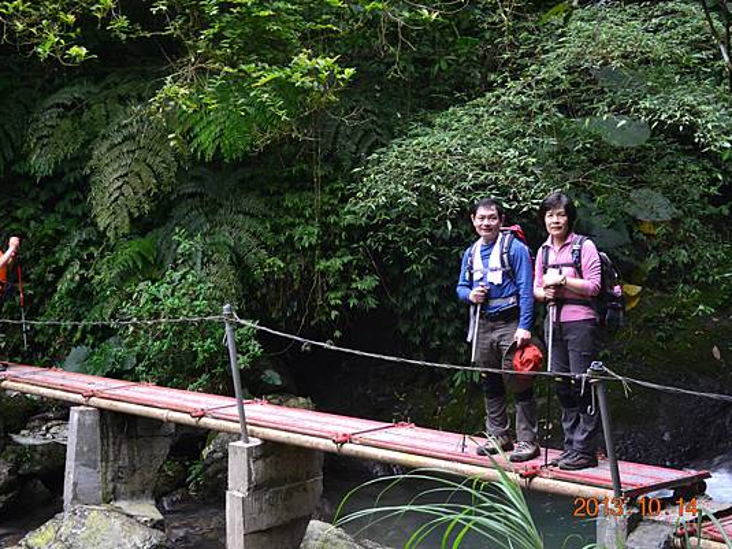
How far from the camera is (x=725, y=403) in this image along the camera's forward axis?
796 cm

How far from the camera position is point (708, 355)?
814 cm

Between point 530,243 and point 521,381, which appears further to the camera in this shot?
point 530,243

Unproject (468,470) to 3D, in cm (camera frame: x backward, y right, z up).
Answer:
(-425, 53, -100)

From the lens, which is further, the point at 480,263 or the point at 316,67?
the point at 316,67

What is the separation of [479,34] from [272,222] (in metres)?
3.29

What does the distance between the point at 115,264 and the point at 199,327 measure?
1.21 meters

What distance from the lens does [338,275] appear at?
856 centimetres

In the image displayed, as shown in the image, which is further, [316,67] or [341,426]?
[316,67]

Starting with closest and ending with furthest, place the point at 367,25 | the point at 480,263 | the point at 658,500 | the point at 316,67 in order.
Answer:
the point at 658,500
the point at 480,263
the point at 316,67
the point at 367,25

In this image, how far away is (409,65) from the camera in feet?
29.9

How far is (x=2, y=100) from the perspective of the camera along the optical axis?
9856 millimetres

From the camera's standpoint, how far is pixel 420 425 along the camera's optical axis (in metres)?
8.87

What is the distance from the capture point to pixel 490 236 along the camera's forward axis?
14.9ft

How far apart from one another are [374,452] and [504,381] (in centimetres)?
86

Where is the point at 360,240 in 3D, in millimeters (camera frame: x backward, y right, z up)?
(-8711, -58, 359)

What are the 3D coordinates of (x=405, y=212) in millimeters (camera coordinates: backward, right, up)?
(-7930, 379, 588)

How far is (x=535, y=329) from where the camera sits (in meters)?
8.35

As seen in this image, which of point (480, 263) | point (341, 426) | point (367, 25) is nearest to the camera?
point (480, 263)

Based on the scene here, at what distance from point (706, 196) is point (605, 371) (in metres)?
6.24

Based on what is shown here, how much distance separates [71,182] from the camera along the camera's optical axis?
10200 millimetres

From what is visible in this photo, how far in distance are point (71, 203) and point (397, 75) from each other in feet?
14.4

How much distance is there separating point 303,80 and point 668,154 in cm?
364
